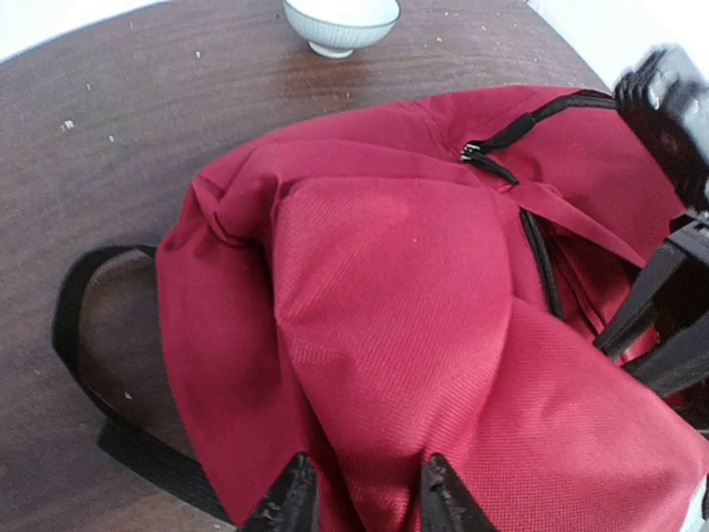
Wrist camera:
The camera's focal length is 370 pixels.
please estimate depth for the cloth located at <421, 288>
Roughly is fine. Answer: 11 centimeters
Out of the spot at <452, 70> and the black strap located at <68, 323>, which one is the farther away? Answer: the spot at <452, 70>
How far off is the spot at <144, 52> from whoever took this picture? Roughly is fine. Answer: 28 centimeters
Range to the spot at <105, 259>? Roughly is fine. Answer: 21 centimeters
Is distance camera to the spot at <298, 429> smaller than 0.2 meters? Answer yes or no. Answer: yes
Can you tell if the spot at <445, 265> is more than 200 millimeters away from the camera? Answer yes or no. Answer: no
